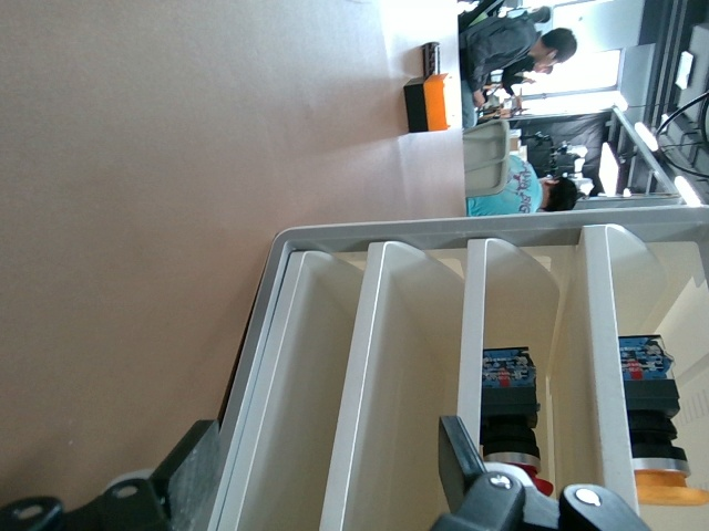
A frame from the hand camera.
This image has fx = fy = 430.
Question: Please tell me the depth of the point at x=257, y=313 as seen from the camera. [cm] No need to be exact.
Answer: 30 centimetres

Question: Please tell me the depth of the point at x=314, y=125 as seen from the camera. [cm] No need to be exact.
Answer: 39 centimetres

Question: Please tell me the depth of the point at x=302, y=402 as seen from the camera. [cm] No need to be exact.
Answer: 31 centimetres

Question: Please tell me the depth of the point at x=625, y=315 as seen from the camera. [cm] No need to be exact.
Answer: 28 centimetres

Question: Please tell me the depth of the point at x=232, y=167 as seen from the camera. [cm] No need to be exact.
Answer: 28 centimetres

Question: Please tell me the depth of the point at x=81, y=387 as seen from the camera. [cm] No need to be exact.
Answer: 19 centimetres

